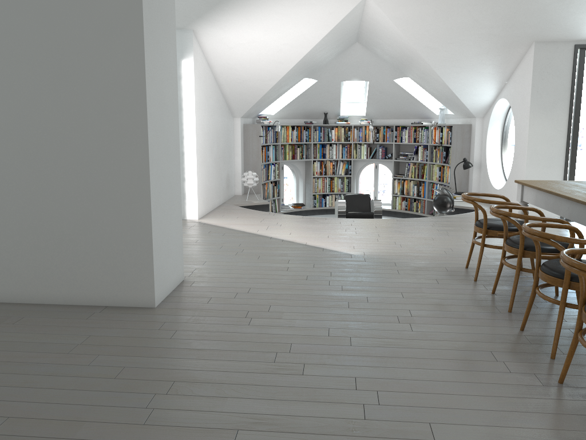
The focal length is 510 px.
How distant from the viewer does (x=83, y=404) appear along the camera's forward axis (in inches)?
96.3

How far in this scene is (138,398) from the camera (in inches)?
98.4

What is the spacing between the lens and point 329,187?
11627 mm

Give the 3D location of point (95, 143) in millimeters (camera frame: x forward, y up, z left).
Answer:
(3595, 434, 1401)

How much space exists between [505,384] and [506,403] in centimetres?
20

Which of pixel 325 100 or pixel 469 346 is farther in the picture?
pixel 325 100

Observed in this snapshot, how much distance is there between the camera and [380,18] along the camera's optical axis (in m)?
6.70

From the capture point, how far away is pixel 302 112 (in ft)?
36.9

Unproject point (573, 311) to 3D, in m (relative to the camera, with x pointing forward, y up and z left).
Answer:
(3.67, -0.77, -2.03)

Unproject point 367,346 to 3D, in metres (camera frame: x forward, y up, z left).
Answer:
(3.08, -0.86, -0.45)

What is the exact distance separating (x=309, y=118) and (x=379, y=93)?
173cm

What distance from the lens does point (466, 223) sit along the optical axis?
22.9 feet

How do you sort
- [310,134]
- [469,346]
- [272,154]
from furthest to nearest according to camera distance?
[310,134]
[272,154]
[469,346]

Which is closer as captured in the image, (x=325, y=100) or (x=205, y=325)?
(x=205, y=325)

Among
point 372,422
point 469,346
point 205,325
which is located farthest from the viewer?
point 205,325

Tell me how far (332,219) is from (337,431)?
16.8ft

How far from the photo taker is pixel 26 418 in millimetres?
2327

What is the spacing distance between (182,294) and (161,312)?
394 millimetres

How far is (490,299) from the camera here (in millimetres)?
3922

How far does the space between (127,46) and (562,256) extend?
2.95 m

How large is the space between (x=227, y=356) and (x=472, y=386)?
1353 millimetres

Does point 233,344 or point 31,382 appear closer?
point 31,382

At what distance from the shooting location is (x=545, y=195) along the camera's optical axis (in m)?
4.39
